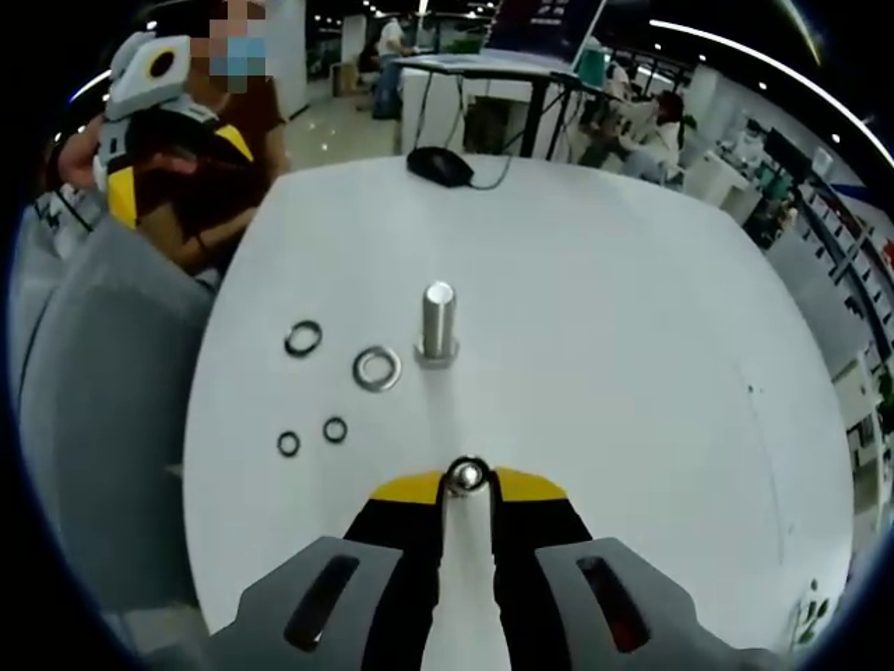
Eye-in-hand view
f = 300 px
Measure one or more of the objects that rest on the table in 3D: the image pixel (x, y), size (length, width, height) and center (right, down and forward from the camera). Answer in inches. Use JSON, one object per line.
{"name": "silver metal bolt", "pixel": [437, 347], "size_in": [0.9, 0.9, 2.7], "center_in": [-0.2, -0.1, 7.6]}

